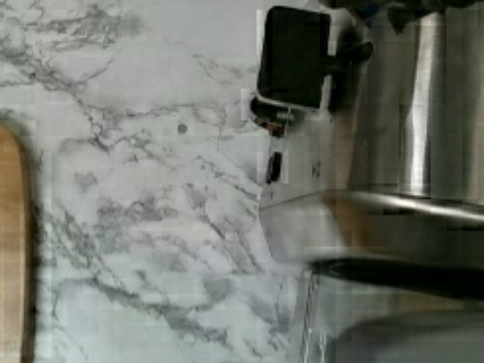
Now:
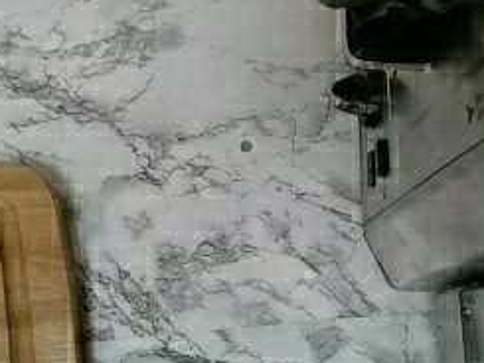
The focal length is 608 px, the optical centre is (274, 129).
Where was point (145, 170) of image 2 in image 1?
[96, 137]
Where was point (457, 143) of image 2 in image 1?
[307, 187]
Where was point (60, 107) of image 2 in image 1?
[32, 74]
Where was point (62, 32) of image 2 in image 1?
[41, 7]
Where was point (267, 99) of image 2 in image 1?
[206, 91]
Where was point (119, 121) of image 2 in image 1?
[80, 92]
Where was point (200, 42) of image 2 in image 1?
[157, 33]
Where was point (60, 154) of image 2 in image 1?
[28, 114]
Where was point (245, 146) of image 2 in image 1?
[181, 129]
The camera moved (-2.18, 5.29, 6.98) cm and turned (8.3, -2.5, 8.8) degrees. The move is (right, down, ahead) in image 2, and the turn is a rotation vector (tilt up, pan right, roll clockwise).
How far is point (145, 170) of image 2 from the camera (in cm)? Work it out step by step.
In image 1: (96, 137)
Lens distortion: small
Without the rotation = (96, 137) rotated by (-8.3, 2.5, -8.8) degrees = (132, 250)
Disparity in y = 250 − 170 = 80 px
Pixels from centre = 250 − 129 = 121 px
Depth = (focal length × move down − pixels from centre × move ahead) ÷ disparity = (608 × 5.29 − 121 × 6.98) ÷ 80 = (3216.32 − 844.58) ÷ 80 = 2371.74 ÷ 80 = 29.6 cm
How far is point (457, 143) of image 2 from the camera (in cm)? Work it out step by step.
In image 1: (307, 187)
Lens distortion: small
Without the rotation = (307, 187) rotated by (-8.3, 2.5, -8.8) degrees = (350, 270)
Disparity in y = 270 − 143 = 127 px
Pixels from centre = 270 − 129 = 141 px
Depth = (focal length × move down − pixels from centre × move ahead) ÷ disparity = (608 × 5.29 − 141 × 6.98) ÷ 127 = (3216.32 − 984.18) ÷ 127 = 2232.14 ÷ 127 = 17.6 cm
